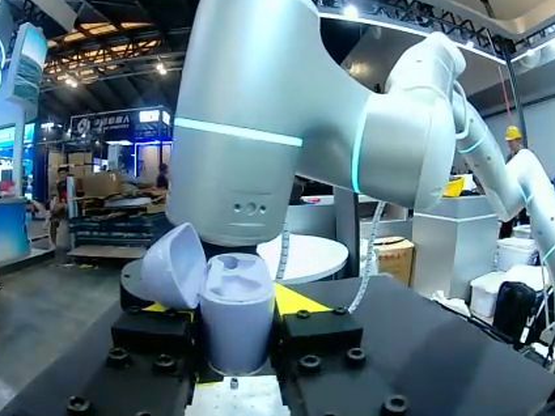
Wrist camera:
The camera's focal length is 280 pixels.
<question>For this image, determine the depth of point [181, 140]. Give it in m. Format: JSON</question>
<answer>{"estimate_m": 0.18}</answer>
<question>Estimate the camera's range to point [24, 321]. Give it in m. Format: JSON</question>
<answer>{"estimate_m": 1.13}</answer>
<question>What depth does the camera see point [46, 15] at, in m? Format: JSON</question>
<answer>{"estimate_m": 1.92}</answer>
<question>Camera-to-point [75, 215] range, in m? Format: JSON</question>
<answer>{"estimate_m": 2.87}</answer>
